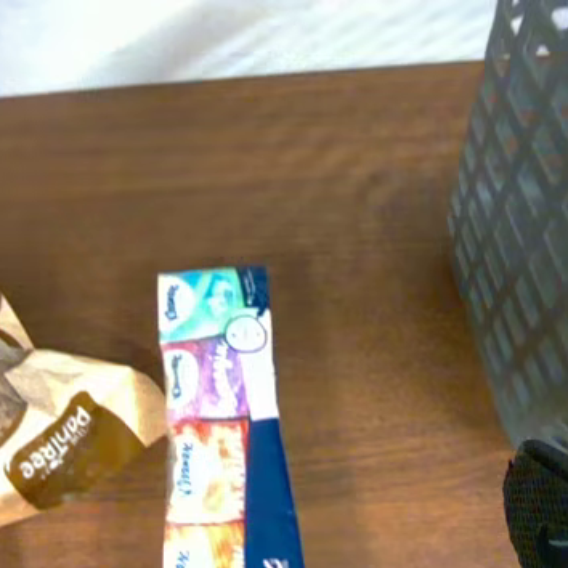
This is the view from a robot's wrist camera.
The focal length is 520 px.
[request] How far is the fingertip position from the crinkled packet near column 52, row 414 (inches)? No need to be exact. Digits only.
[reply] 10
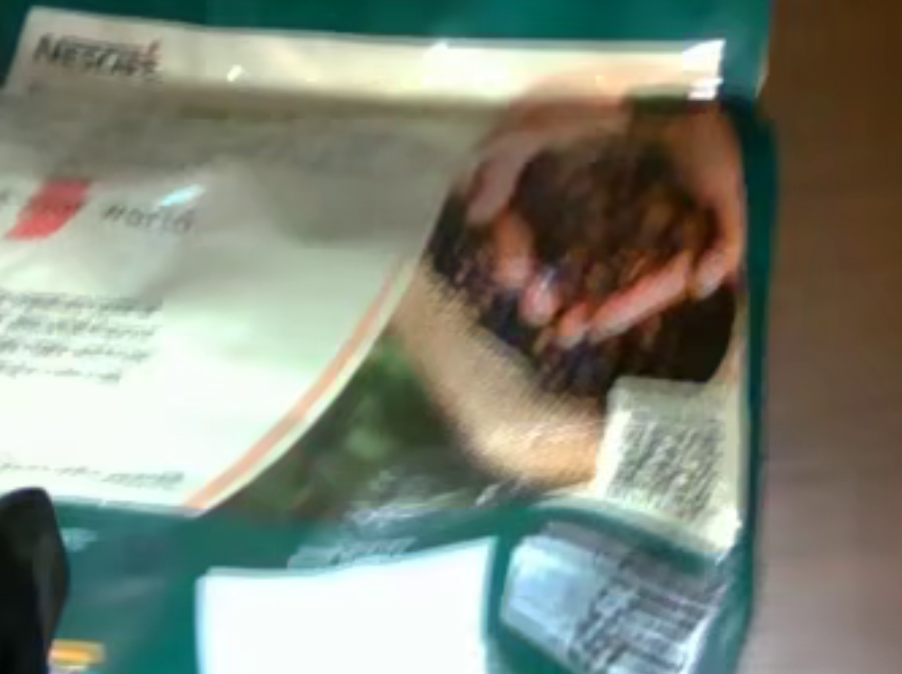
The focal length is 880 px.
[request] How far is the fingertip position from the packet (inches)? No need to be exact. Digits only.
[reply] 5
